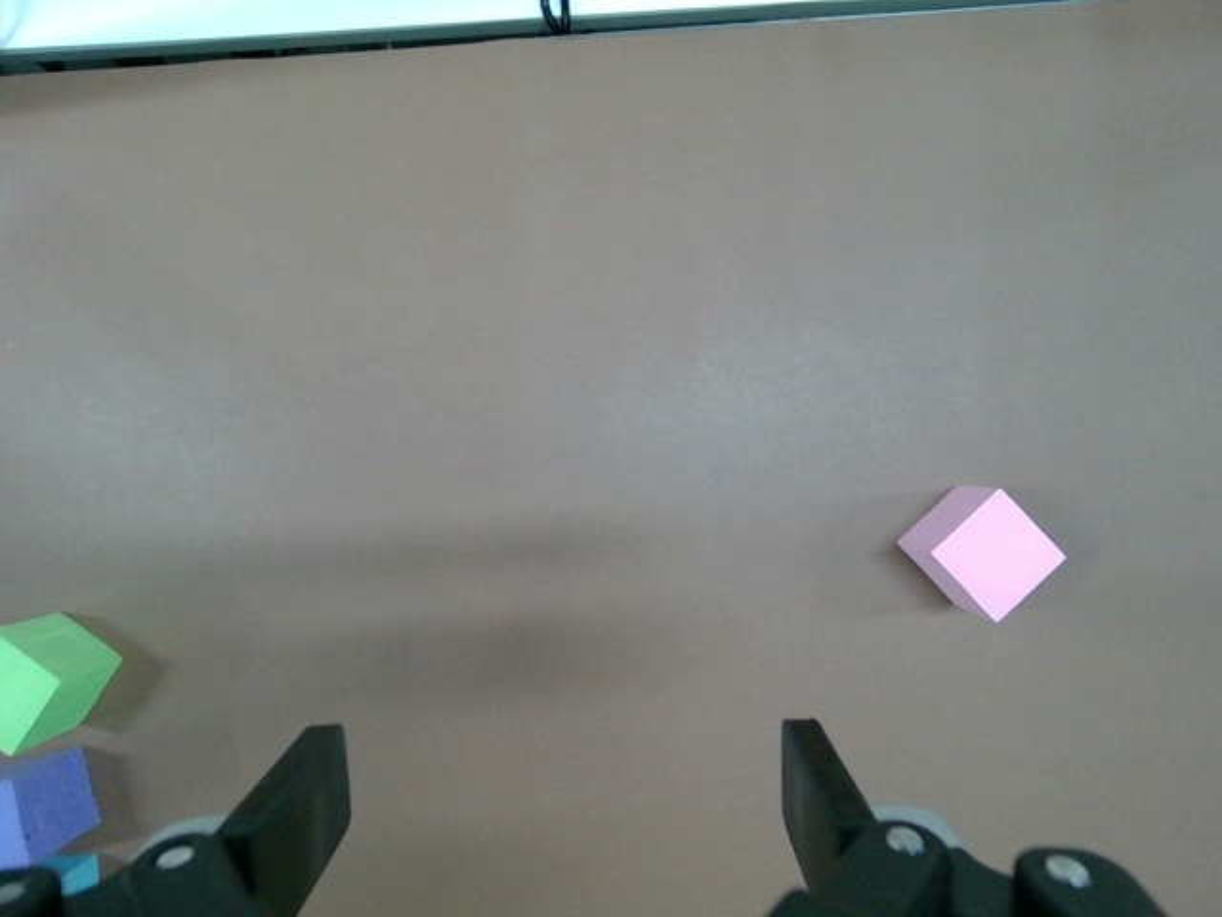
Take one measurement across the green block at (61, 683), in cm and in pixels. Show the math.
Actual size ~ 8.4 cm
Edges: (61, 614), (61, 734)
Size in pixels = 734 - 614 = 120 px
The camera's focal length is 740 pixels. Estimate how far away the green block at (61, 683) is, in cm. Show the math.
Distance = focal length * actual size / size in pixels = 740 * 8.4 / 120 = 51.8 cm
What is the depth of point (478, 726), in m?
0.529
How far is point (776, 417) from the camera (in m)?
0.520
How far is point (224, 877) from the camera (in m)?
0.098
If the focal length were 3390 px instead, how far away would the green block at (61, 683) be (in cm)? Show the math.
Distance = focal length * actual size / size in pixels = 3390 * 8.4 / 120 = 237.3 cm
